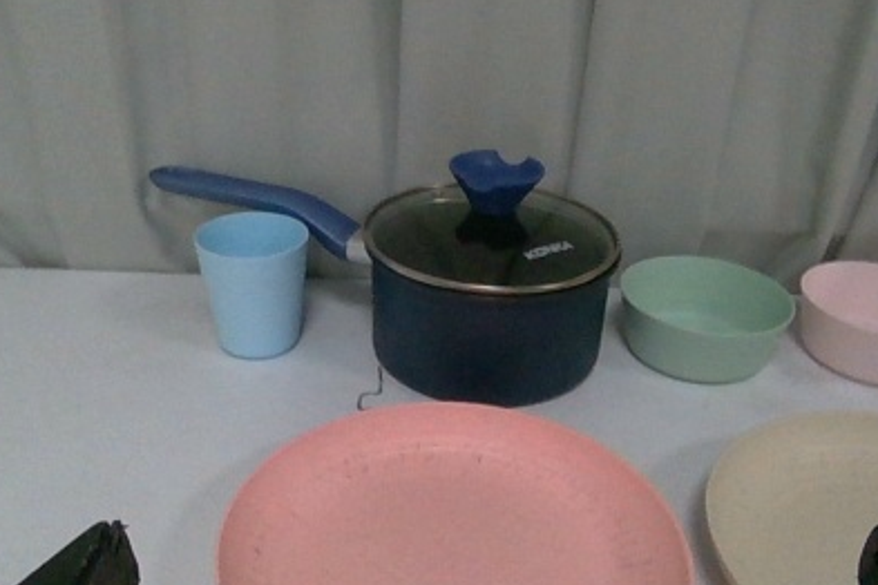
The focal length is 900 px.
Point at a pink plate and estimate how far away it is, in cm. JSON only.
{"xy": [454, 577], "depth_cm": 44.5}
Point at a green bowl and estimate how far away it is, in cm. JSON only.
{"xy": [722, 340], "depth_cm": 57.9}
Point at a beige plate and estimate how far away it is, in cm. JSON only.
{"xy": [796, 496], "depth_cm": 49.7}
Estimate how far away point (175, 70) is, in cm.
62.2
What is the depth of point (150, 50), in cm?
61.5
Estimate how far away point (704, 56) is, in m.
0.594
